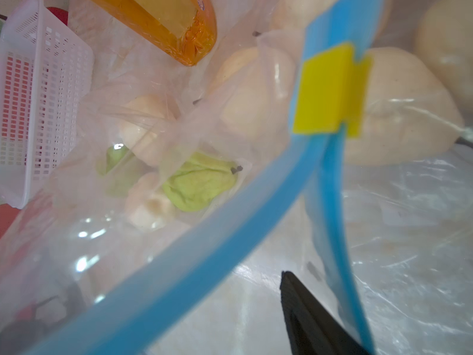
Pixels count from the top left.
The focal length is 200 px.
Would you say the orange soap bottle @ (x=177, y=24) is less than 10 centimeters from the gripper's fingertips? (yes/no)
no
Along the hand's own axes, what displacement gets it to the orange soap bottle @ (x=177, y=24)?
left: 4.0 centimeters, up: 12.5 centimeters, forward: 19.9 centimeters
